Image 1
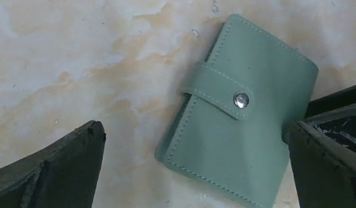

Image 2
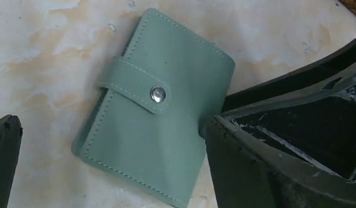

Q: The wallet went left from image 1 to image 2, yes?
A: yes
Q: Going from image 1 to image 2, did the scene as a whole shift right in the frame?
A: no
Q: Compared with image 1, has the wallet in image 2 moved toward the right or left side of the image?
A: left
